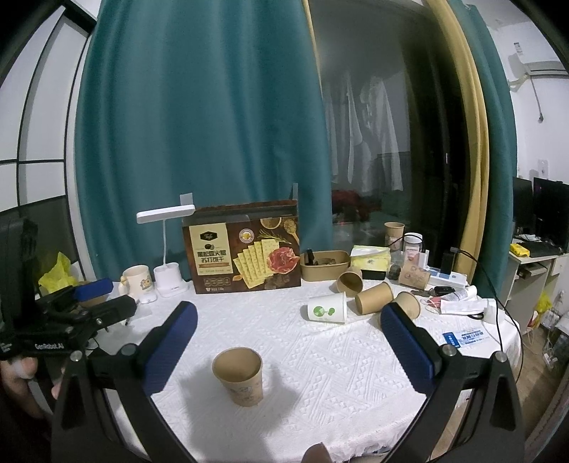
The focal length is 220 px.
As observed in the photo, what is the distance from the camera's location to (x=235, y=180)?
2.144 ft

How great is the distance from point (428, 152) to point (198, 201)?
118.4cm

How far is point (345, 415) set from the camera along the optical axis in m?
0.236

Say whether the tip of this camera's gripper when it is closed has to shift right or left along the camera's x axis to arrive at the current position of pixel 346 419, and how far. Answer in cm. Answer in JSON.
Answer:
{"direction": "right", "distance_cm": 8.6}

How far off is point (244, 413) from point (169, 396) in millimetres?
138

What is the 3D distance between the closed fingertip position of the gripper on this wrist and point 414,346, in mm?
79

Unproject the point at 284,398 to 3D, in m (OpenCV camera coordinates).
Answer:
(-0.005, 0.257, 0.281)

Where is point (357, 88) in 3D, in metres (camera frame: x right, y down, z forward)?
(0.472, -1.001, 1.158)

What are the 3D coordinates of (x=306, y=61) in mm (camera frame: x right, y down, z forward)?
(54, -521, 487)

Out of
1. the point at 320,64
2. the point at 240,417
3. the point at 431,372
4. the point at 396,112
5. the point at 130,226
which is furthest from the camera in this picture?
the point at 396,112

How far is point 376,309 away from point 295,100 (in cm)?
60.4

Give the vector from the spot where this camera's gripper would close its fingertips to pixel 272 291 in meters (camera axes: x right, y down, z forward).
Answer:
(-0.044, 0.119, 0.501)

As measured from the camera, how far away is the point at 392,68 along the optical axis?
3.356 feet

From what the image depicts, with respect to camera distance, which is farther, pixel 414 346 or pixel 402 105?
pixel 402 105

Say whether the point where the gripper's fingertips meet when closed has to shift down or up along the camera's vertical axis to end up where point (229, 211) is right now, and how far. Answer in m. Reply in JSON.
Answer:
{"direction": "up", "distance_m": 0.109}

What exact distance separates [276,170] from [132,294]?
24.14 inches

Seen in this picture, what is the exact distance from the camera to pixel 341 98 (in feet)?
3.816

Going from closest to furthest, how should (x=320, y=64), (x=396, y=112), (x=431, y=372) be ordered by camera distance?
1. (x=431, y=372)
2. (x=320, y=64)
3. (x=396, y=112)

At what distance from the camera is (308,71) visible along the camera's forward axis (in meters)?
0.499

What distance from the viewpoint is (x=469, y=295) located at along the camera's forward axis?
416 mm

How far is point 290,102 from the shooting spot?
55.9 cm

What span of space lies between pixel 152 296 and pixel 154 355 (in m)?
0.630

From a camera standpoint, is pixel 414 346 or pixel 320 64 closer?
pixel 414 346

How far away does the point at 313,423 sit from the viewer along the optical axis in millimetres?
231

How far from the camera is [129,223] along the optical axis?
627 mm

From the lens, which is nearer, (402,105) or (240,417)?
(240,417)

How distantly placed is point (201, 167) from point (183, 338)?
63.5cm
